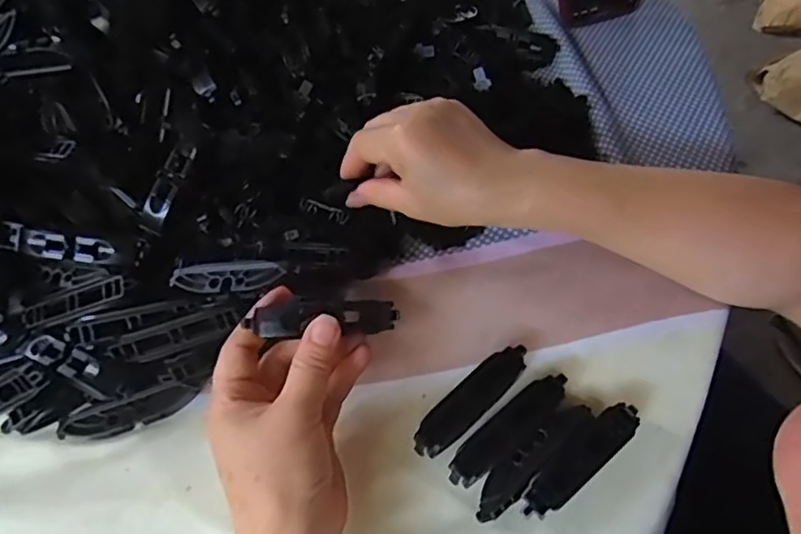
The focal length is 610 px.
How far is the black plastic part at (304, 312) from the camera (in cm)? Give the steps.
Edges: (242, 321), (398, 313)
Real size ≈ 8.4 cm
Apparent size = sqrt((398 - 242)^2 + (321 - 313)^2) = 156 px
Distance = focal length * real size / apparent size = 610 * 8.4 / 156 = 32.8 cm
